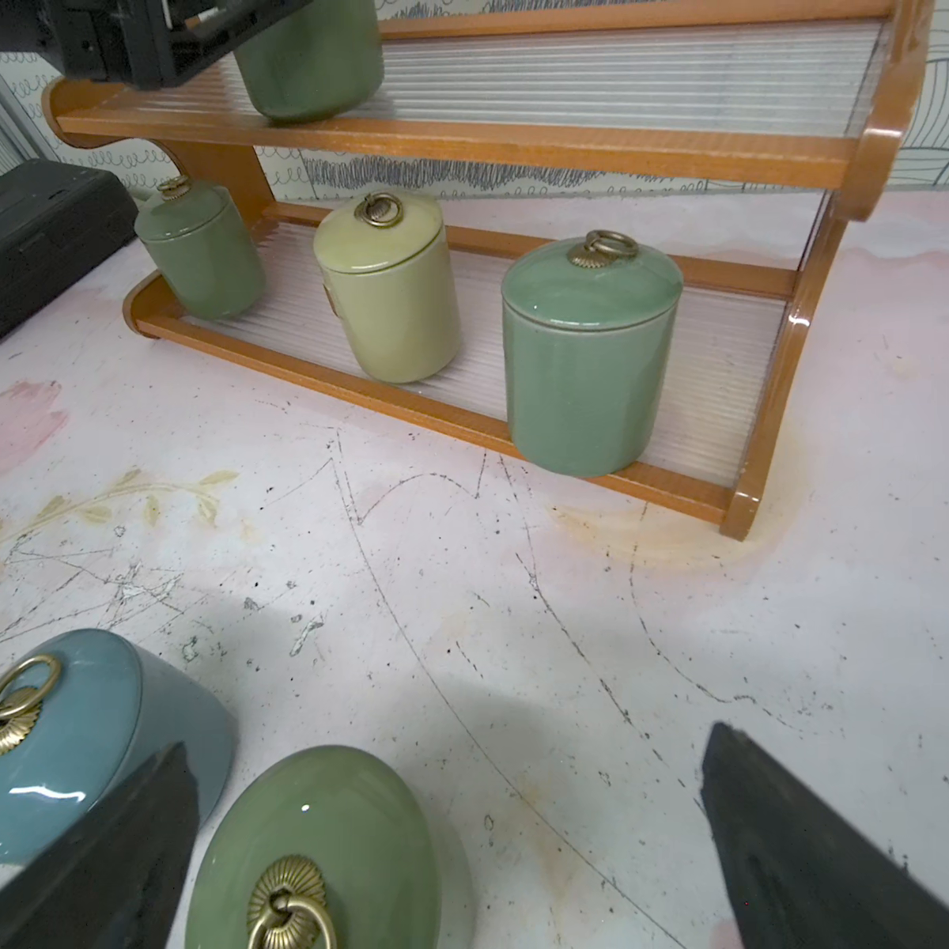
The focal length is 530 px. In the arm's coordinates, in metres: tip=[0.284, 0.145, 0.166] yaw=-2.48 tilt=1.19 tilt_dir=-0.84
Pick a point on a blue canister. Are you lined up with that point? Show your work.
Blue canister: pixel (92, 703)
Going straight down, the gripper lands at: (515, 874)
Error right in the picture: about -0.143 m
Error up in the picture: about 0.041 m
Picture right, in the arm's axes = (cos(yaw), sin(yaw)) = (cos(-2.48), sin(-2.48)) = (-0.789, -0.614)
Picture up, in the arm's axes = (-sin(yaw), cos(yaw)) = (0.614, -0.789)
Move = error right * picture right + error up * picture up = -0.143 * (-0.789, -0.614) + 0.041 * (0.614, -0.789) = (0.138, 0.055) m
New position = tip + move = (0.284, 0.145) + (0.138, 0.055) = (0.422, 0.200) m
Length of the move = sqrt(0.138^2 + 0.055^2) = 0.149 m
Lined up (within 0.02 m)? 0.149 >= 0.02, so no
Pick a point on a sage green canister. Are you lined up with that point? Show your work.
Sage green canister: pixel (313, 64)
Going straight down, the gripper lands at: (515, 874)
Error right in the picture: about -0.059 m
Error up in the picture: about 0.276 m
Picture right, in the arm's axes = (cos(yaw), sin(yaw)) = (cos(-2.48), sin(-2.48)) = (-0.789, -0.614)
Picture up, in the arm's axes = (-sin(yaw), cos(yaw)) = (0.614, -0.789)
Move = error right * picture right + error up * picture up = -0.059 * (-0.789, -0.614) + 0.276 * (0.614, -0.789) = (0.216, -0.182) m
New position = tip + move = (0.284, 0.145) + (0.216, -0.182) = (0.500, -0.037) m
Length of the move = sqrt(0.216^2 + (-0.182)^2) = 0.282 m
Lined up (within 0.02 m)? 0.282 >= 0.02, so no
